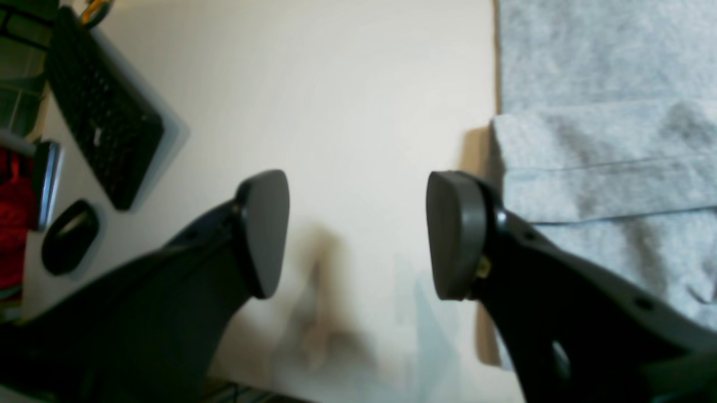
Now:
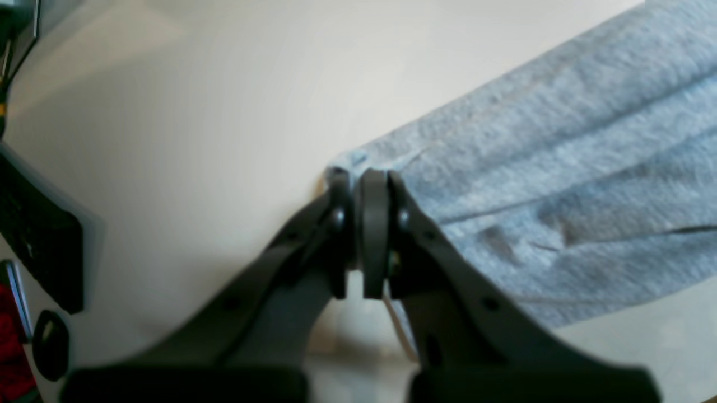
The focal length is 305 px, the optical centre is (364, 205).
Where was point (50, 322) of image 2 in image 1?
[84, 214]
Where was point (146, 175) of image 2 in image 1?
[253, 96]
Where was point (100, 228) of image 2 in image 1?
[181, 135]
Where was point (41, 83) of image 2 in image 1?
out of view
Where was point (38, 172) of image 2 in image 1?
[135, 70]
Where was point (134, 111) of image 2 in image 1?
[264, 35]
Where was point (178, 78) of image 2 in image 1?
[325, 16]
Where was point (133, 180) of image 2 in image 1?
[237, 98]
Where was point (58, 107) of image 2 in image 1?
[183, 16]
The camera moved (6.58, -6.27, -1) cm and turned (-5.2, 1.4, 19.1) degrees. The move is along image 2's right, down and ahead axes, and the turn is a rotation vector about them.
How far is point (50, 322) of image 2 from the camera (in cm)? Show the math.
In image 1: (84, 214)
Lens distortion: too large to triangulate
Estimated depth ≈ 40.8 cm
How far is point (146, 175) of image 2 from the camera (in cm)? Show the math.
In image 1: (253, 96)
Lens distortion: small
Corrected for the turn = (253, 96) rotated by (5.2, -1.4, -19.1) degrees = (205, 109)
Disparity in y = 109 − 175 = -66 px
Pixels from centre = 109 − 205 = -96 px
Depth = (focal length × move down − pixels from centre × move ahead) / disparity = (305 × (-6.27) − (-96) × (-1)) / (-66) = (-1912.35 − 96) / (-66) = -2008.35 / (-66) = 30.4 cm
